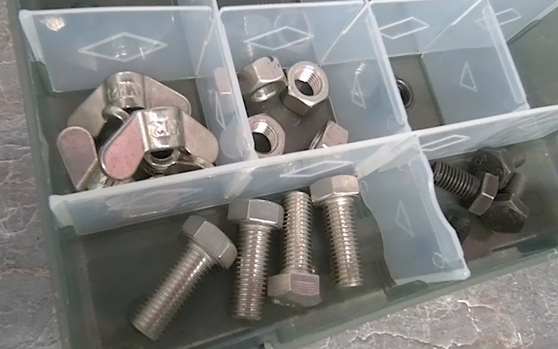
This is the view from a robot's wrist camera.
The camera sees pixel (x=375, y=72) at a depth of 21.1 cm.
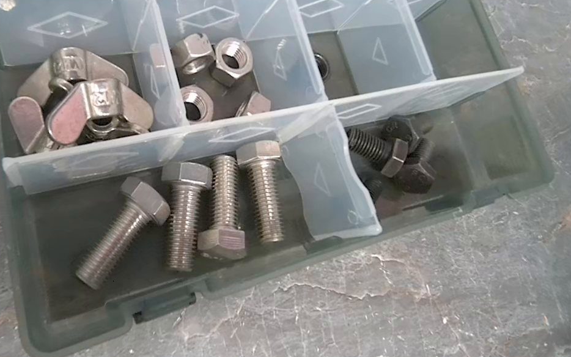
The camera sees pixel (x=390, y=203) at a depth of 28.2 cm.
